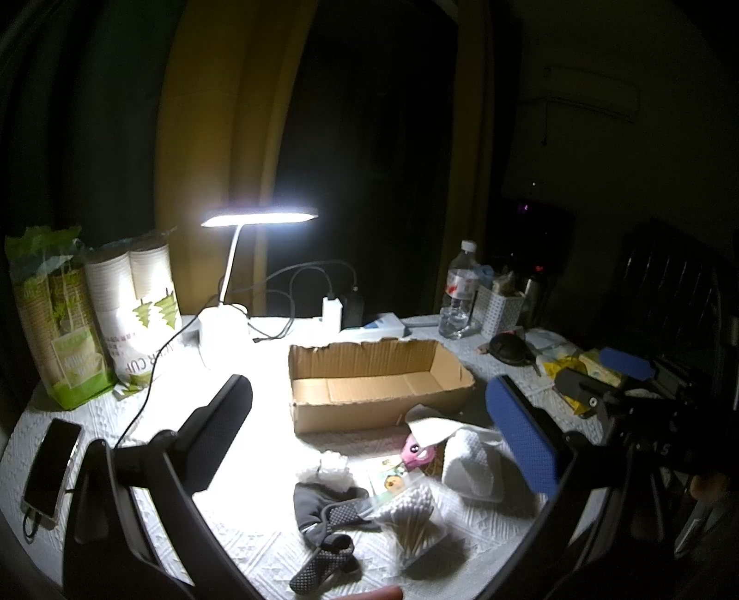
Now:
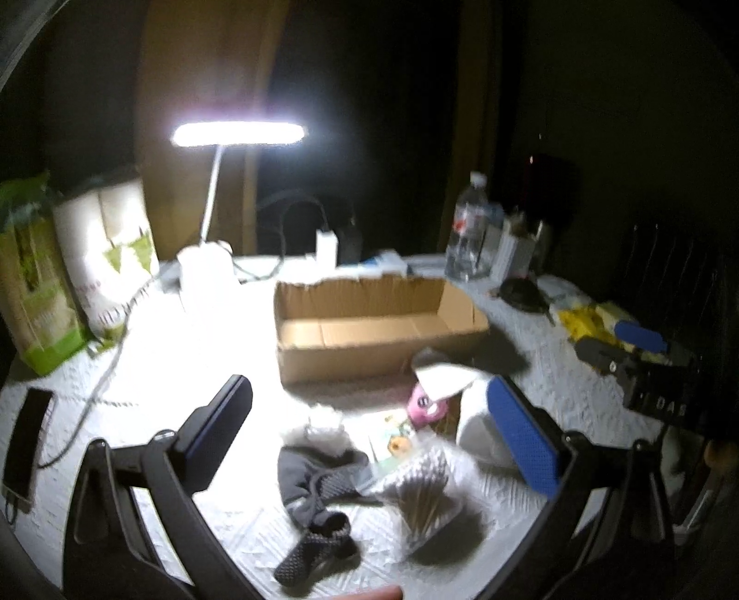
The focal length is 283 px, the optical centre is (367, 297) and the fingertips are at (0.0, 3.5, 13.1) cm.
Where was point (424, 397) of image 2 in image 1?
[415, 445]
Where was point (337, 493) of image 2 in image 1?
[343, 520]
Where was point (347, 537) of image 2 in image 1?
[351, 555]
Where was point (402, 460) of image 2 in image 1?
[396, 495]
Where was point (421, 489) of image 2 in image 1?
[411, 516]
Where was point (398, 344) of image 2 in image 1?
[394, 400]
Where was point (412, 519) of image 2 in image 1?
[404, 540]
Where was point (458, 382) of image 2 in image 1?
[445, 432]
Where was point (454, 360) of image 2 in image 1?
[443, 414]
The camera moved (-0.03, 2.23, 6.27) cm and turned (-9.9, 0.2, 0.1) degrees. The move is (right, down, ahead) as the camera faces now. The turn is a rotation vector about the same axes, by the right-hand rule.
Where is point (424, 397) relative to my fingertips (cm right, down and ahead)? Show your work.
In image 1: (415, 445)
Lens distortion: too large to triangulate
Depth by eye ≈ 28.0 cm
Right of the camera ≈ 5.9 cm
Down from the camera ≈ 10.5 cm
Offset = (right, down, depth) - fingertips = (5.9, 10.5, 28.0) - (0.0, 3.5, 13.1) = (5.9, 7.0, 14.9) cm
Would the fingertips close on that exact spot? no
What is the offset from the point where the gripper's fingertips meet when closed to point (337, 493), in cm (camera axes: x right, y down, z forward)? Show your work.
In image 1: (343, 520)
Lens distortion: too large to triangulate
Depth by eye ≈ 19.7 cm
Right of the camera ≈ -2.5 cm
Down from the camera ≈ 16.5 cm
Offset = (right, down, depth) - fingertips = (-2.5, 16.5, 19.7) - (0.0, 3.5, 13.1) = (-2.5, 13.0, 6.6) cm
Would the fingertips close on that exact spot? no
